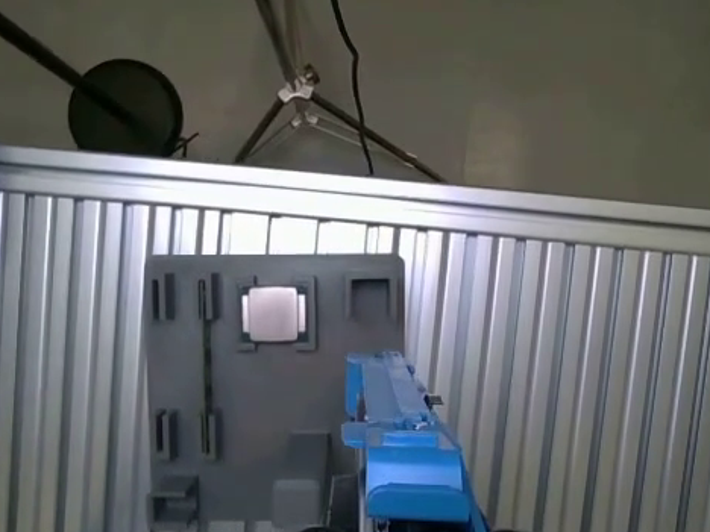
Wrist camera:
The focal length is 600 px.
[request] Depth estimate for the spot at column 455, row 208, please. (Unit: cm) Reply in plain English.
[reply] The camera is separated from the spot at column 455, row 208 by 48.9 cm.
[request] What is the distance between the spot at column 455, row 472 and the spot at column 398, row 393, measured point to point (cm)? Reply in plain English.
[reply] Straight-line distance, the spot at column 455, row 472 to the spot at column 398, row 393: 5.4 cm.
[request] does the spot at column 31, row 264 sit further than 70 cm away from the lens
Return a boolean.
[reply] False
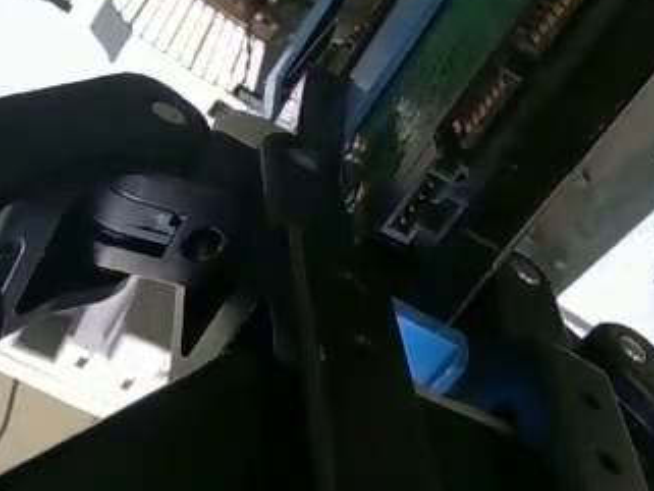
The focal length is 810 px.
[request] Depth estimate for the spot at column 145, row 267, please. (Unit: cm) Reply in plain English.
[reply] The camera is separated from the spot at column 145, row 267 by 10.8 cm.
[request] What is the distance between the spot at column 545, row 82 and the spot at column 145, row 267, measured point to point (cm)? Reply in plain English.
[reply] Straight-line distance, the spot at column 545, row 82 to the spot at column 145, row 267: 6.1 cm.
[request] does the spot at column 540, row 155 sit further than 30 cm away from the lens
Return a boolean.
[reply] False
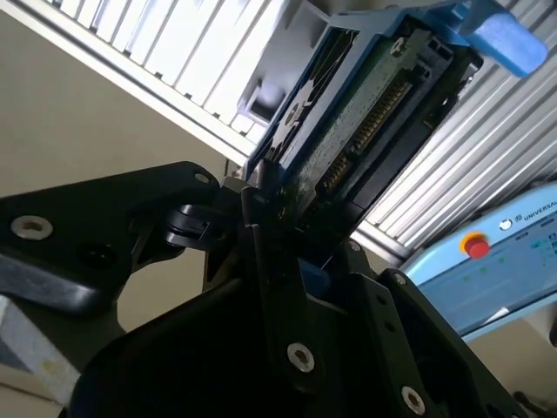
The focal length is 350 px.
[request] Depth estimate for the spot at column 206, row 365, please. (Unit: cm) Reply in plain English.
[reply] The camera is separated from the spot at column 206, row 365 by 6.5 cm.
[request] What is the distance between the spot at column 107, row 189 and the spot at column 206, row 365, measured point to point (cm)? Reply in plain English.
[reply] Straight-line distance, the spot at column 107, row 189 to the spot at column 206, row 365: 5.1 cm.
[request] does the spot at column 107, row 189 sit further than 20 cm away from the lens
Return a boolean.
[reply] False
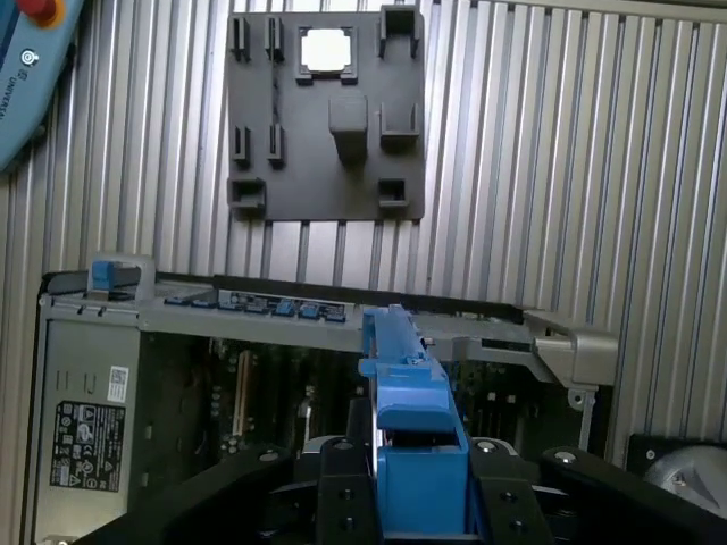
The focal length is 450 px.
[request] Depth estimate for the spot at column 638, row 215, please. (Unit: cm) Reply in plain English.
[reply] The camera is separated from the spot at column 638, row 215 by 48.3 cm.
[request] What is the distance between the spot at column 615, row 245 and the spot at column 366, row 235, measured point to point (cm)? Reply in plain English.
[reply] Straight-line distance, the spot at column 615, row 245 to the spot at column 366, row 235: 26.9 cm.
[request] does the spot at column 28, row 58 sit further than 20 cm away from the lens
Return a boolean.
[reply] True
